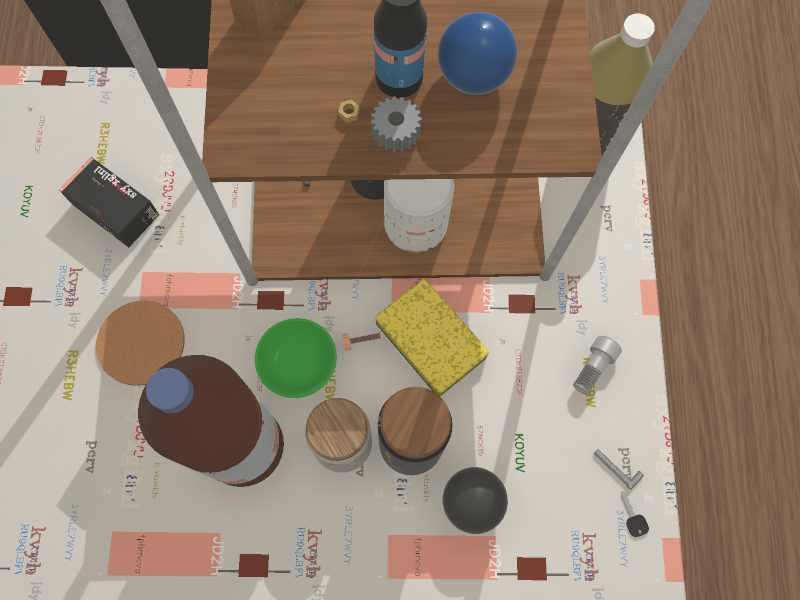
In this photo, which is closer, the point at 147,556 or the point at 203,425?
the point at 203,425

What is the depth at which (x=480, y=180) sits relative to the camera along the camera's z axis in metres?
0.951

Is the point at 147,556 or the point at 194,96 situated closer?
the point at 147,556

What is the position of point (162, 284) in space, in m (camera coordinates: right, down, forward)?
(-0.274, -0.018, 0.915)

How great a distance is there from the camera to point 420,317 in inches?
34.68

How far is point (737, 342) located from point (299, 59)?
1339 mm

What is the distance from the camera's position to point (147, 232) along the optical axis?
0.934m

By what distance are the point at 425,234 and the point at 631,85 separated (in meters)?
0.264

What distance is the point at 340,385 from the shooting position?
88.2cm

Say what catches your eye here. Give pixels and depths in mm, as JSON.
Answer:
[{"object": "jar", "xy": [339, 435], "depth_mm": 757}, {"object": "gear", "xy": [396, 116], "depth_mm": 673}]

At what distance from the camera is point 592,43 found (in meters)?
1.944

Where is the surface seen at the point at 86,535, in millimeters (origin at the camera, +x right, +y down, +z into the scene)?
(-328, 246, 829)

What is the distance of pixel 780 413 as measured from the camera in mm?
1670

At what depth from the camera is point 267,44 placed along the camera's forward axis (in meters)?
0.707

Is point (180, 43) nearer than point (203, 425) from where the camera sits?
No

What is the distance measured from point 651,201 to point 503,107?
122.7 cm

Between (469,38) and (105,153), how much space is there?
1.739ft

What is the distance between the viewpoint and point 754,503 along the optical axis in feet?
5.291
